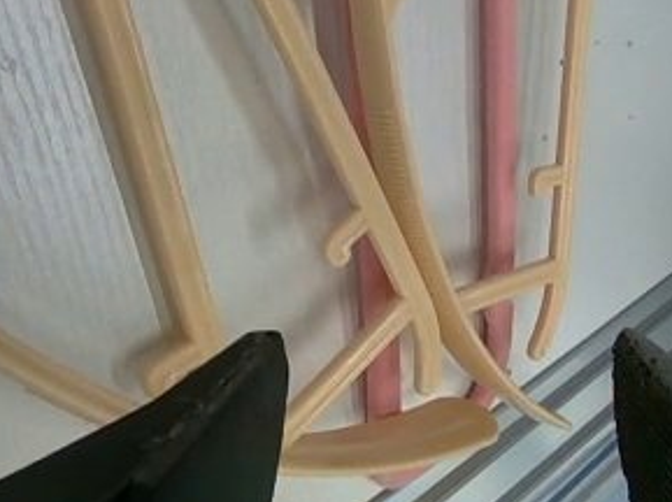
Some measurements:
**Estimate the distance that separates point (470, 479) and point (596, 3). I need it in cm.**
18.2

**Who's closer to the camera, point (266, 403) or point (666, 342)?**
point (266, 403)

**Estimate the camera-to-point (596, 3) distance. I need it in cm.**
32.1

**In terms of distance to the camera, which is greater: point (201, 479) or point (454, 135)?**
point (454, 135)

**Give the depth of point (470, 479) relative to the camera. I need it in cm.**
33.9

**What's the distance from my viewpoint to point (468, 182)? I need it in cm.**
29.6

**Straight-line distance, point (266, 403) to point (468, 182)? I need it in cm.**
17.2

